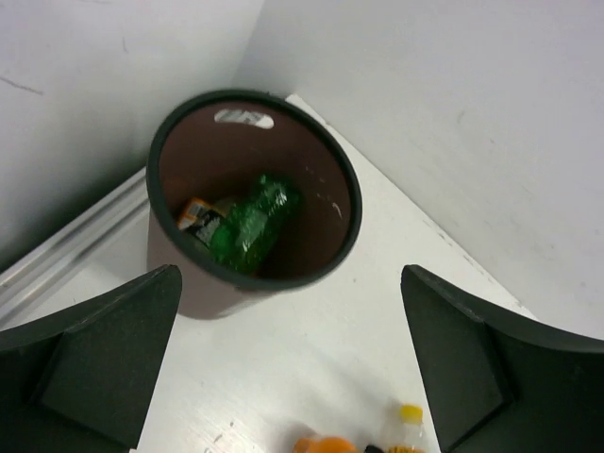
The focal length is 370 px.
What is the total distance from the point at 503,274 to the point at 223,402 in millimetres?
604

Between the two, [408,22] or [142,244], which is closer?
[142,244]

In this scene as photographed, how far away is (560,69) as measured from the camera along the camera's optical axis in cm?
48.7

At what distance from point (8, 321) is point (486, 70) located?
69.2 centimetres

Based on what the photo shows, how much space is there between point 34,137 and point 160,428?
0.361 m

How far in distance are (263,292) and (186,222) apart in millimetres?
215

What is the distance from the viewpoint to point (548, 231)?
0.645 meters

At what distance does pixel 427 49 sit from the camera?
555mm

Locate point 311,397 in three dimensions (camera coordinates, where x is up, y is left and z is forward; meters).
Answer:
(-0.229, -0.010, 0.507)

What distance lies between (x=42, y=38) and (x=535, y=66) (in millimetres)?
584

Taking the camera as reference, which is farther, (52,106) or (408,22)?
(408,22)

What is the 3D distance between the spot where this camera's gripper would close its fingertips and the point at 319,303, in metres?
0.431

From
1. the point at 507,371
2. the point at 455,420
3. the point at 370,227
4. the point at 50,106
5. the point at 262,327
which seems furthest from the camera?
the point at 370,227

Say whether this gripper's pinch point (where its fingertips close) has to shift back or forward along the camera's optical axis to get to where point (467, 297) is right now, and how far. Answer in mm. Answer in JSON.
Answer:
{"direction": "back", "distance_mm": 46}

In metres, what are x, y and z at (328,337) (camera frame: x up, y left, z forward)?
(-0.159, -0.037, 0.554)

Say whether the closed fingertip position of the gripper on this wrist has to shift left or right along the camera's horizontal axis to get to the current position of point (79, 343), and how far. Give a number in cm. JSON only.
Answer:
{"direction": "left", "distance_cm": 4.7}

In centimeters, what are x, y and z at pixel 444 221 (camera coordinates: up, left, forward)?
(2.1, -28.4, 74.4)

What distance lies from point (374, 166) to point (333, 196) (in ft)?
1.286

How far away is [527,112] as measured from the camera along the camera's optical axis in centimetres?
54.1

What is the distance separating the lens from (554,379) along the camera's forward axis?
0.188 ft

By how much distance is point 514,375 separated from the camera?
0.225ft

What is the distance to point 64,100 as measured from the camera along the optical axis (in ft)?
1.354

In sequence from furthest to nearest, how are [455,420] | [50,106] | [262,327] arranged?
1. [262,327]
2. [50,106]
3. [455,420]

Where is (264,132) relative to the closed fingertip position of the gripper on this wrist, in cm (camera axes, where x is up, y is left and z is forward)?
(12.2, 3.7, 24.4)

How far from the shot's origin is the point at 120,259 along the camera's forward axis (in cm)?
47.1

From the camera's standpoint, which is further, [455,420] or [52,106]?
[52,106]

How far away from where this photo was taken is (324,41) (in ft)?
2.066
